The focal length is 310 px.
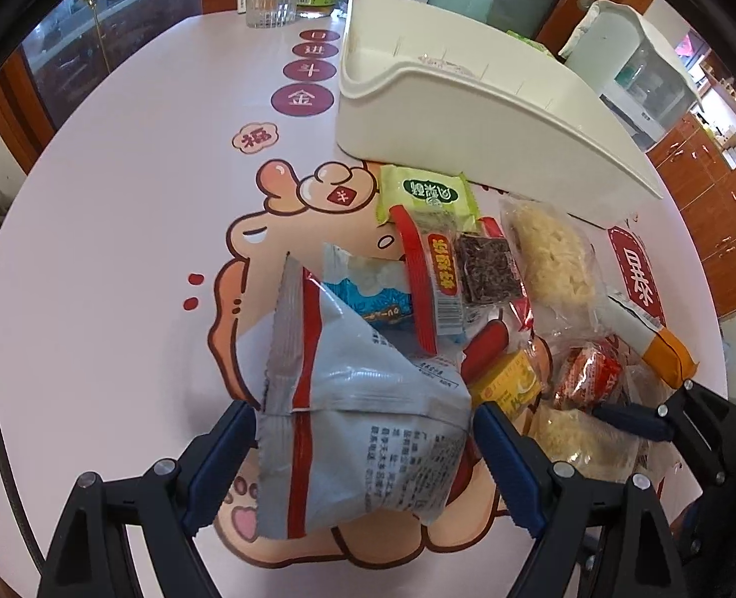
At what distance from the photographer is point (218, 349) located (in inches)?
5.51

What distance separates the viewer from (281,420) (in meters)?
0.083

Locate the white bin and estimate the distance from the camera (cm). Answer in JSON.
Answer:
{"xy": [463, 109], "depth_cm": 15.3}

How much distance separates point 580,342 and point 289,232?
193mm

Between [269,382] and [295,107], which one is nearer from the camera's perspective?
[269,382]

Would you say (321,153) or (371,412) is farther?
(321,153)

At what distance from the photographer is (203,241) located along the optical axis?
0.525 ft

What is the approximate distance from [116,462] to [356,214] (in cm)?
20.3

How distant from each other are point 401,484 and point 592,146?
0.239m

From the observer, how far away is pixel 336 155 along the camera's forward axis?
20.5 centimetres

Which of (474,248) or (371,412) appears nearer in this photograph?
(371,412)

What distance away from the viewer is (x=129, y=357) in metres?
0.126

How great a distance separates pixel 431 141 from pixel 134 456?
0.839 ft

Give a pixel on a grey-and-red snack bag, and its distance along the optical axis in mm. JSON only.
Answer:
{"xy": [358, 409], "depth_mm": 81}

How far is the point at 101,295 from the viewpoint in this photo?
0.134 m

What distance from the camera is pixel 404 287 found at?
5.48 inches

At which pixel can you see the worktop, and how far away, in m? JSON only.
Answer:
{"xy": [113, 264], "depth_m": 0.142}

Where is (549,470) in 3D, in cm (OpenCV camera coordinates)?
(5.1, 4.6, 6.4)

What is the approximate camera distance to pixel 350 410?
81 mm

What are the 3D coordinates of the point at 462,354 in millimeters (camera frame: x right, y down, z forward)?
(52, 30, 160)
